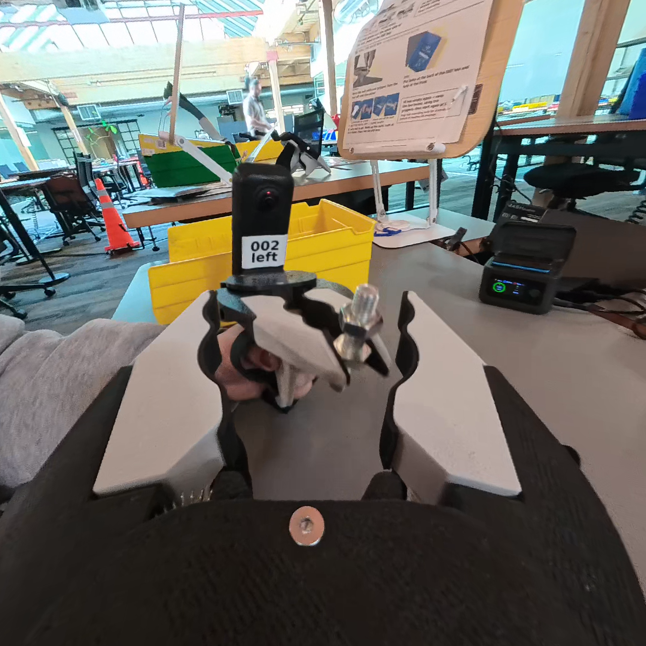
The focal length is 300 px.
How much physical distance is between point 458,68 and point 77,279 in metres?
3.184

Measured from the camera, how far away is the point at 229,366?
230mm

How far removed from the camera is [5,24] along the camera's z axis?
4.111 metres

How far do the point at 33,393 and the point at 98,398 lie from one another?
8.84 inches

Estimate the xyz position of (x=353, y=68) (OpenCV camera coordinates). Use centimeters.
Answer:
(5.9, -53.7, 62.5)

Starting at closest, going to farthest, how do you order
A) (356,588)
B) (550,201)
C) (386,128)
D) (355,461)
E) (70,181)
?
1. (356,588)
2. (355,461)
3. (386,128)
4. (550,201)
5. (70,181)

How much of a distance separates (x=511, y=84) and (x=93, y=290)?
5.197 m

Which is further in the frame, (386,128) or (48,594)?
(386,128)

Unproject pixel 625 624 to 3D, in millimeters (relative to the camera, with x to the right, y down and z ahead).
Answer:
(43, 43, 46)

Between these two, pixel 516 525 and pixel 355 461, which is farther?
pixel 355 461

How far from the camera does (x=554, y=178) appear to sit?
200.2 cm

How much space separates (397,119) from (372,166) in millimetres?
107

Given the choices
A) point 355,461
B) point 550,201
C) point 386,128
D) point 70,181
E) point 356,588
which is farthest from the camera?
point 70,181

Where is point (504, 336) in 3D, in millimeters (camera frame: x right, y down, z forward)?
(195, 13, 338)

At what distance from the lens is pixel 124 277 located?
249.6 cm

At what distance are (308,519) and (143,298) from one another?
1.831ft

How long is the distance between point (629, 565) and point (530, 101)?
5189 mm

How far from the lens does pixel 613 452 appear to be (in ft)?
0.726

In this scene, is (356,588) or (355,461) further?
(355,461)

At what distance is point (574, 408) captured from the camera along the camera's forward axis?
25.5 cm

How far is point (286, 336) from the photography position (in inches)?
5.94

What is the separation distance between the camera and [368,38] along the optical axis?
1.925ft

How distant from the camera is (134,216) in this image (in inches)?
24.07
